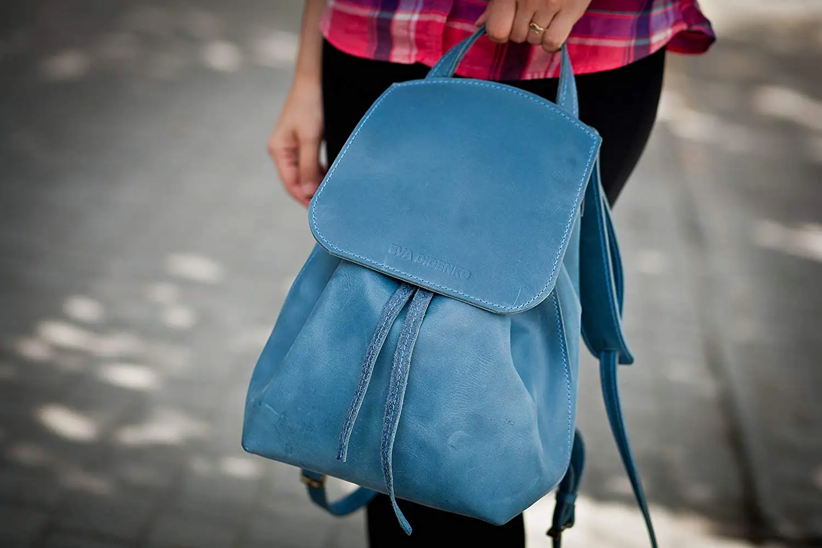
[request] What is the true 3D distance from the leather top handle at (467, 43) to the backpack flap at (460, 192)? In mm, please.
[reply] 110 mm
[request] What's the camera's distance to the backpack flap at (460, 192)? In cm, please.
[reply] 74.7 cm
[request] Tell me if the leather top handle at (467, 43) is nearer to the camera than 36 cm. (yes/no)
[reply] no
